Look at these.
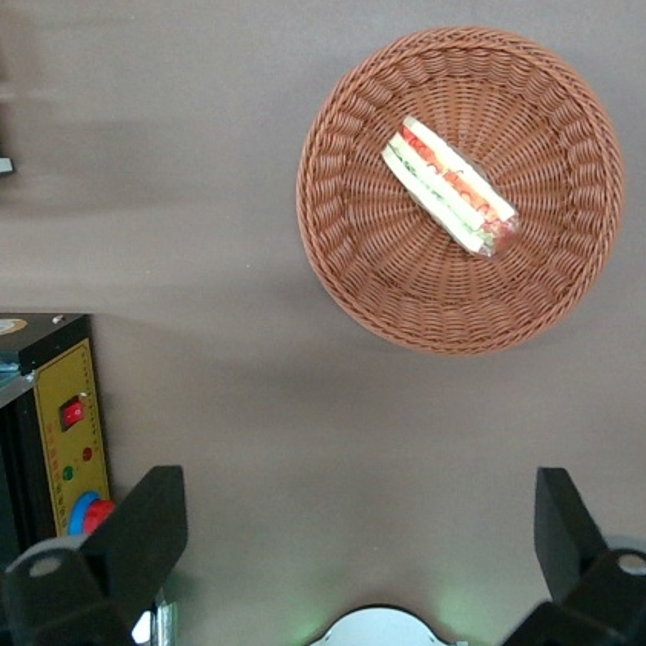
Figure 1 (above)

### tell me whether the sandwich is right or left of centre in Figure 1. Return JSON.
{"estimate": "right"}

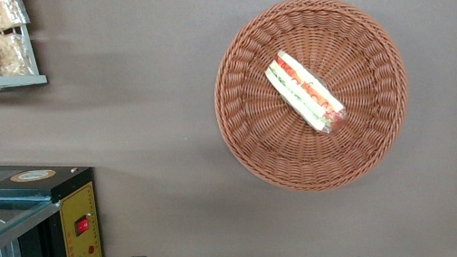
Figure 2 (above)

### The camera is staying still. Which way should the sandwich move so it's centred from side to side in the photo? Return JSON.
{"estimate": "left"}

